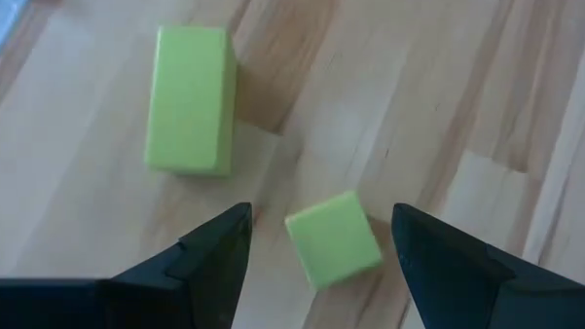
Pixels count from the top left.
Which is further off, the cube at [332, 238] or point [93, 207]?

Point [93, 207], it's more distant.

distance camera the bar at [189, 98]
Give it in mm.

It's roughly 126 mm from the lens.

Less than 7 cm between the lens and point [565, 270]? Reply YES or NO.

NO

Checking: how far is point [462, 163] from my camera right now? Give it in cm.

15 cm or so.

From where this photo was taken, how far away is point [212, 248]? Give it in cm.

Approximately 7 cm.

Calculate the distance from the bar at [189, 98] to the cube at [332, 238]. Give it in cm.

About 8 cm, straight-line.

